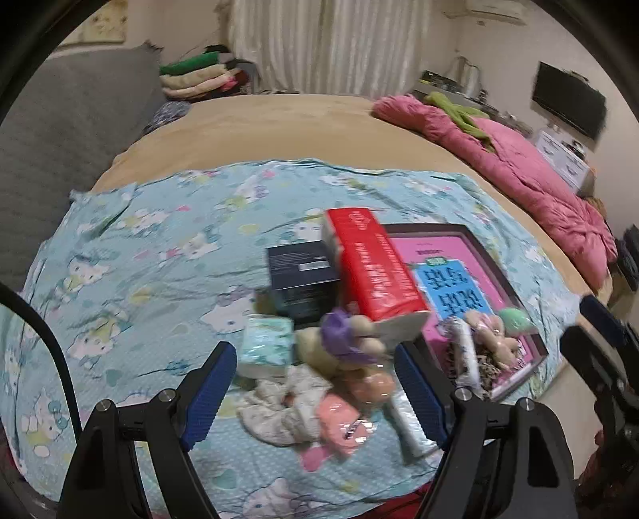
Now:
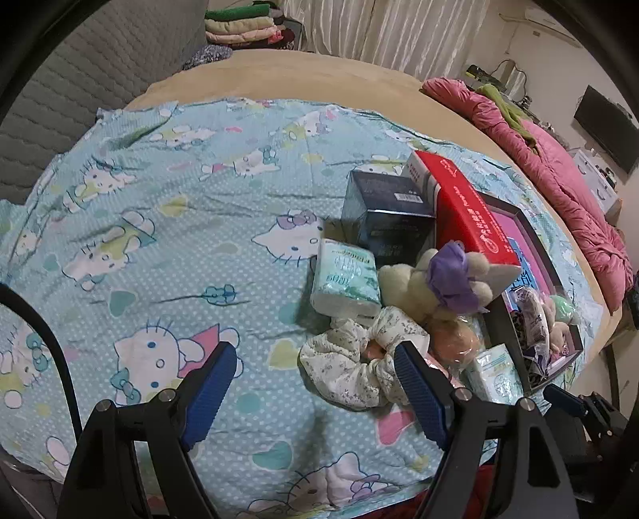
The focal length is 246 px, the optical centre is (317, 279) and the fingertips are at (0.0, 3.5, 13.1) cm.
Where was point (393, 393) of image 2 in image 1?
[300, 434]
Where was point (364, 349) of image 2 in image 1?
[283, 400]
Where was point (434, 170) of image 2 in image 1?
[341, 228]
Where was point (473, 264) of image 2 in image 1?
[355, 327]
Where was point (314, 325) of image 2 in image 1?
[246, 384]
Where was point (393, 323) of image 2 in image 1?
[300, 380]
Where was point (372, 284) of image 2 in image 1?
[280, 351]
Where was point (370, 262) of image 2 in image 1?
[284, 329]
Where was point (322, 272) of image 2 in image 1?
[242, 345]
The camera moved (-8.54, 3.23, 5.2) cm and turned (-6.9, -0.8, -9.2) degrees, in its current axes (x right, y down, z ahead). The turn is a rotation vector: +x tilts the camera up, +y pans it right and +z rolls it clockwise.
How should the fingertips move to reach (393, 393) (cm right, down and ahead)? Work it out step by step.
Match in image 1: (300, 434)
Lens distortion: too large to triangulate
Depth ~ 15.1 cm
Right of the camera ~ 5.3 cm
Down from the camera ~ 7.9 cm
Offset = (right, down, depth) - fingertips = (5.3, 7.9, 15.1) - (0.0, 3.5, 13.1) = (5.3, 4.4, 2.0) cm
Would the fingertips close on that exact spot? no
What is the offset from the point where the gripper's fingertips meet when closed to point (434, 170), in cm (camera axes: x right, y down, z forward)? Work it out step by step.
Match in image 1: (341, 228)
Lens distortion: too large to triangulate
Depth ~ 23.1 cm
Right of the camera ~ 13.1 cm
Down from the camera ~ -12.1 cm
Offset = (right, down, depth) - fingertips = (13.1, -12.1, 23.1) - (0.0, 3.5, 13.1) = (13.1, -15.6, 10.0) cm
Would the fingertips close on that exact spot? no
